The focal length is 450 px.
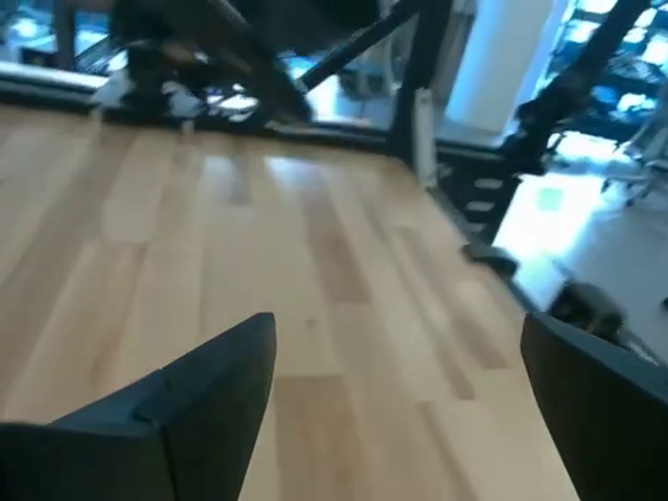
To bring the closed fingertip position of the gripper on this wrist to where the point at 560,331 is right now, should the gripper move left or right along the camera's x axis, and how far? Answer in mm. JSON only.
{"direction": "right", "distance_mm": 29}

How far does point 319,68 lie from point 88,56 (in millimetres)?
1807

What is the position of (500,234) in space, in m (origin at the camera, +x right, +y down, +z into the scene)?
(0.306, -0.029, 0.810)

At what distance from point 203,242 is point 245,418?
1.082ft

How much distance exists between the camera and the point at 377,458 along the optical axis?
246mm

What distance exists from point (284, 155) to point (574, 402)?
0.574 m

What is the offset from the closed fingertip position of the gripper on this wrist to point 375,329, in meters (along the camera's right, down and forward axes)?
(0.014, 0.040, 0.233)

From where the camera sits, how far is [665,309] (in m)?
2.232

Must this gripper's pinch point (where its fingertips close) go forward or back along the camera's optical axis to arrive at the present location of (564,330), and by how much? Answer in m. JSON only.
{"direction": "back", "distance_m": 0.018}

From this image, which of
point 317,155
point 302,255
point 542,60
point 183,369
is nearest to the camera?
point 183,369

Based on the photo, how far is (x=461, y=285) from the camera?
0.417 meters

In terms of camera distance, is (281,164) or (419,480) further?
(281,164)

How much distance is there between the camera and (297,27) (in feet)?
0.733

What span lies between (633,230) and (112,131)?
141.84 inches

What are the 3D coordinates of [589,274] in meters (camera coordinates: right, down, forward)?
(1.424, 0.135, 2.409)

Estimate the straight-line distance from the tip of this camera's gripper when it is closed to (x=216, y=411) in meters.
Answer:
0.051

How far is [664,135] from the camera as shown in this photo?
11.467 feet

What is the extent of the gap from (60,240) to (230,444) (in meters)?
0.348

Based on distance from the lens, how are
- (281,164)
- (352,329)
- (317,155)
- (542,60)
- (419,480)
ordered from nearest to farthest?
(419,480), (352,329), (281,164), (317,155), (542,60)

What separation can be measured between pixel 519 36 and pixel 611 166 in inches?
53.10

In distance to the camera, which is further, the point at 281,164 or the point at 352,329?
the point at 281,164

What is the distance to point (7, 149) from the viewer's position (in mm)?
479

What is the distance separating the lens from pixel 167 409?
62mm

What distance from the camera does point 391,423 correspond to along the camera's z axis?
0.268m

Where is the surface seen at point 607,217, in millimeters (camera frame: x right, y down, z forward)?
(2090, -251, 3294)

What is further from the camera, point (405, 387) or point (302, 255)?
point (302, 255)

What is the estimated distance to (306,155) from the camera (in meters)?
0.640
